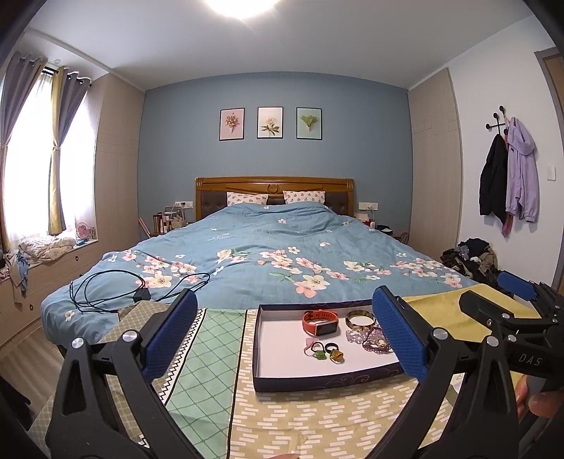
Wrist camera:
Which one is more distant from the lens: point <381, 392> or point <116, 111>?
point <116, 111>
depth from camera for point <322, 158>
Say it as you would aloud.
two hundred thirty-eight centimetres
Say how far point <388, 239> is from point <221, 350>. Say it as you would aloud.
one hundred thirty centimetres
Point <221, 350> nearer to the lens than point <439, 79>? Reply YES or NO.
YES
